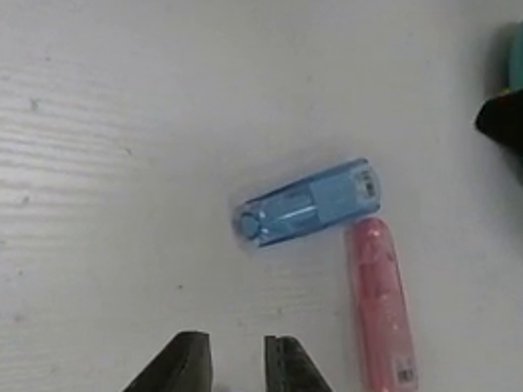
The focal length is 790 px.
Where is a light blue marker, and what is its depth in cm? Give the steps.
Position in the image: (304, 201)
Endpoints: (298, 180), (317, 232)
Apparent size = sqrt((317 - 298)^2 + (232 - 180)^2) = 55 px
Actual size: about 2.3 cm
Distance = focal length * actual size / apparent size = 790 * 2.3 / 55 = 33.0 cm
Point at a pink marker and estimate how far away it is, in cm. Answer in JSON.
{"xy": [381, 302], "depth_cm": 36.6}
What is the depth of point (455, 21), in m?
0.47
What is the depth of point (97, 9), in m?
0.30
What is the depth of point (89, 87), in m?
0.29
